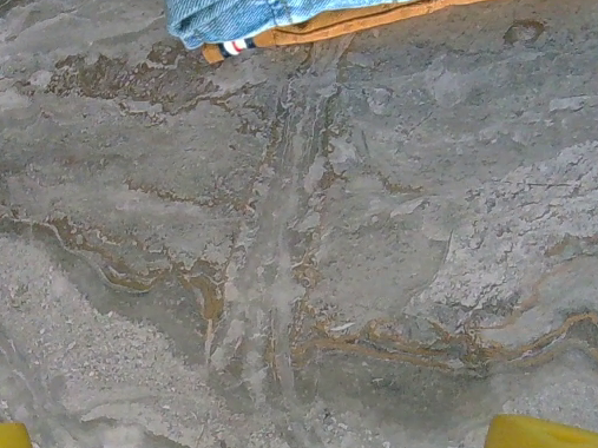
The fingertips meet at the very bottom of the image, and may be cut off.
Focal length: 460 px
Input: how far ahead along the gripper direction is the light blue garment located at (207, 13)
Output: around 15.3 centimeters
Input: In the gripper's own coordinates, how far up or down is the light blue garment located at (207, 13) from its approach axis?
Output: up 8.7 centimeters
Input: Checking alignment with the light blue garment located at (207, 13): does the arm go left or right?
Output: left
